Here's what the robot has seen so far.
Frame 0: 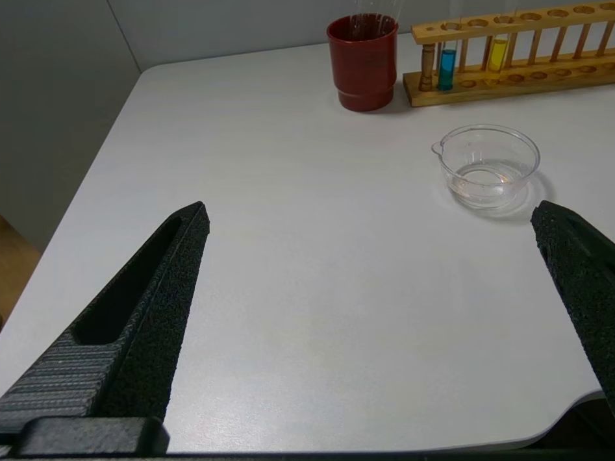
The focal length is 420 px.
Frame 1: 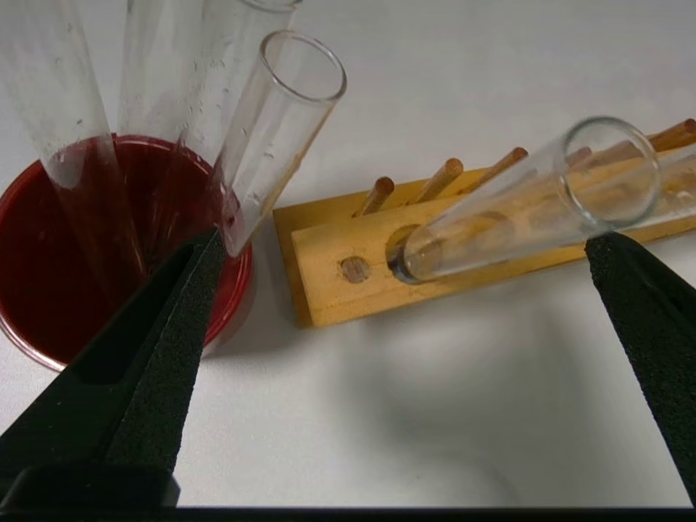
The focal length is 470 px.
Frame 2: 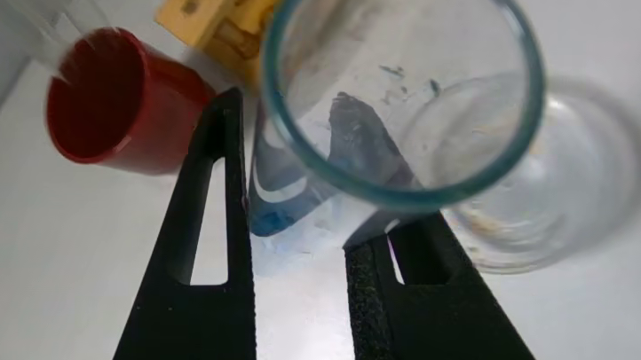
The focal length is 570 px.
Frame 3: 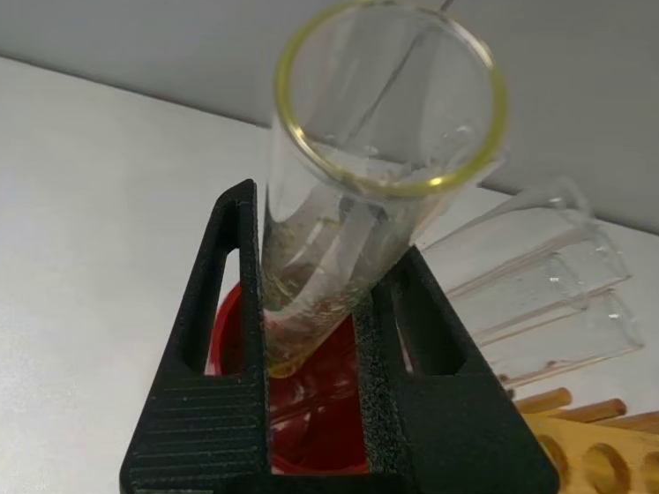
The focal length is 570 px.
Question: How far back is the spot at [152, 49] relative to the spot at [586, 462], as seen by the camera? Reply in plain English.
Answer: Something like 2.7 inches.

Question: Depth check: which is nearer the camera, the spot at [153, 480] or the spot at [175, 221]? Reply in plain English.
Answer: The spot at [153, 480] is closer.

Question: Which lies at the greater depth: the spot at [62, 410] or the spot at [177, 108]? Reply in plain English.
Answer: I'd go with the spot at [177, 108].

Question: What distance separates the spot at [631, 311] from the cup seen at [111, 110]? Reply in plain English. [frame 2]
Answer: Just about 12.0 inches.

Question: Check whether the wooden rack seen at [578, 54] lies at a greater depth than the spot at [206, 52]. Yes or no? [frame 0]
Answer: No

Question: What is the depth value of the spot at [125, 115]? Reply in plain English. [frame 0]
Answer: 23.1 inches from the camera.

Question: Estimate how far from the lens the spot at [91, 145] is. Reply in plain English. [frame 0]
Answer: That's 32.9 inches.

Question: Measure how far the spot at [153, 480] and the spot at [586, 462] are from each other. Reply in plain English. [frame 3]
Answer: roughly 8.9 inches

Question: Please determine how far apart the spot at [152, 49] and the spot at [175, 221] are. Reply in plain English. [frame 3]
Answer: Estimated: 4.0 inches.

